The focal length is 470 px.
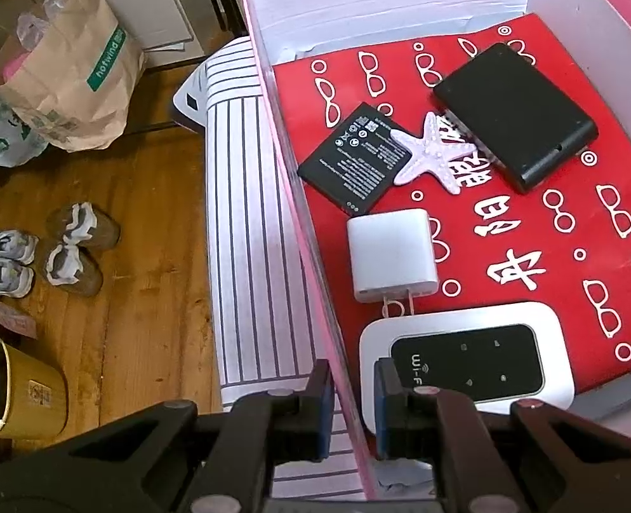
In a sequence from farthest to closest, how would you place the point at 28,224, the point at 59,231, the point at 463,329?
the point at 28,224
the point at 59,231
the point at 463,329

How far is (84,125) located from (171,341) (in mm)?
511

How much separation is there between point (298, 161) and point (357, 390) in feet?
0.470

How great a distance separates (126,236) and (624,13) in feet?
3.656

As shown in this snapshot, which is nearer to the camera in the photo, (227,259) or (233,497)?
(233,497)

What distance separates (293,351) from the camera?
254mm

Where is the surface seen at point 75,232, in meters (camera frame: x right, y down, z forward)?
(-0.593, -0.059, 1.066)

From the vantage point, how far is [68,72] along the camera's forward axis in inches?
33.03

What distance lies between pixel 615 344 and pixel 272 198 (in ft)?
0.707

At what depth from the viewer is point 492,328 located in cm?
21.2

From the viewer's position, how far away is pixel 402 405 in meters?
0.107

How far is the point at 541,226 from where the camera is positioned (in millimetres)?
240

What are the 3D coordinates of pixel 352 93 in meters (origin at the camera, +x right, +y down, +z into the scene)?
(0.023, -0.106, 0.297)

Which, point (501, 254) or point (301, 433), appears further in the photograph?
point (501, 254)

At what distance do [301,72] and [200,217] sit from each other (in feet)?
2.716

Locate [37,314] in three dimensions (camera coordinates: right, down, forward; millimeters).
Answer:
(-720, 147, 1065)

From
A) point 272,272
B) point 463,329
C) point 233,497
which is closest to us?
point 233,497

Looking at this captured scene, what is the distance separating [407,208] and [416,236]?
0.109 ft

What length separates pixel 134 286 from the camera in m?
1.050

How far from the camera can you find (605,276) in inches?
8.56

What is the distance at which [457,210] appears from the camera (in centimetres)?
25.8

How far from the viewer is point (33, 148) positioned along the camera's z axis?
1.015 m

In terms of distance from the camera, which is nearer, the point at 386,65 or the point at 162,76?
the point at 386,65
